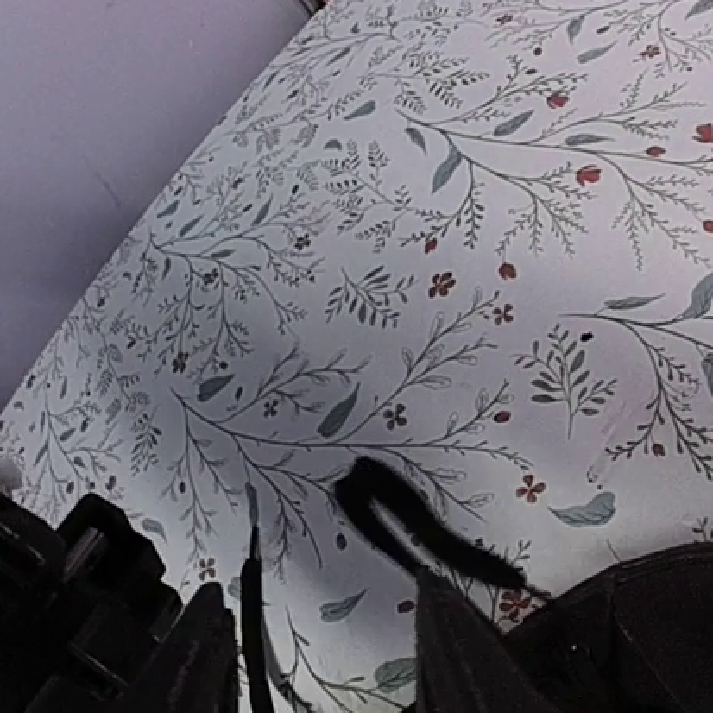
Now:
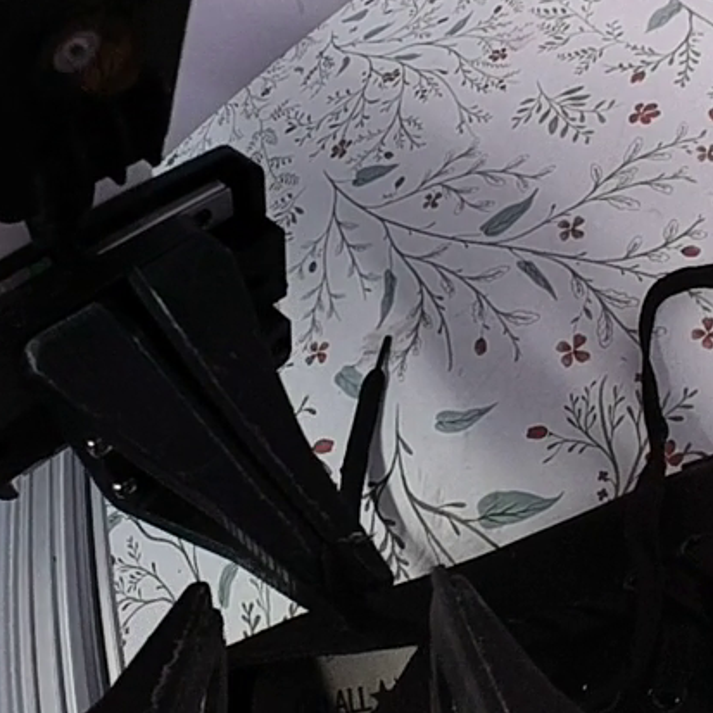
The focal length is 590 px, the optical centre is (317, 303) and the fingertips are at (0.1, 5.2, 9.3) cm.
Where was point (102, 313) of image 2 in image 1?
[62, 680]
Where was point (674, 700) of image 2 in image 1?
out of view
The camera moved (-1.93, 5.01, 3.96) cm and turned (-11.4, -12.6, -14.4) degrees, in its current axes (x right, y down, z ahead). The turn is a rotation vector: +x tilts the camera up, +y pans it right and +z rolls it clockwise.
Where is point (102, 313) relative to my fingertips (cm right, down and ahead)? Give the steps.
Match in image 1: (62, 680)
Lens distortion: too large to triangulate
Depth by eye ≈ 10.9 cm
Right of the camera ≈ -4.2 cm
Down from the camera ≈ 0.2 cm
From the fingertips = (right, down, depth) - fingertips = (-4.2, 0.2, 10.9) - (0.1, 5.2, 9.3) = (-4.3, -5.0, 1.6) cm
If I closed now, would that point be between the fingertips? no
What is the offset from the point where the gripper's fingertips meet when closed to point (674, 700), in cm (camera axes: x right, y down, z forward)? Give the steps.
Match in image 1: out of view, so can't triangulate
Depth by eye ≈ 9.6 cm
Right of the camera ≈ 8.2 cm
Down from the camera ≈ 9.1 cm
From the fingertips = (right, down, depth) - fingertips = (8.2, 9.1, 9.6) - (0.1, 5.2, 9.3) = (8.1, 3.9, 0.3) cm
If I closed now, would that point be between the fingertips? no
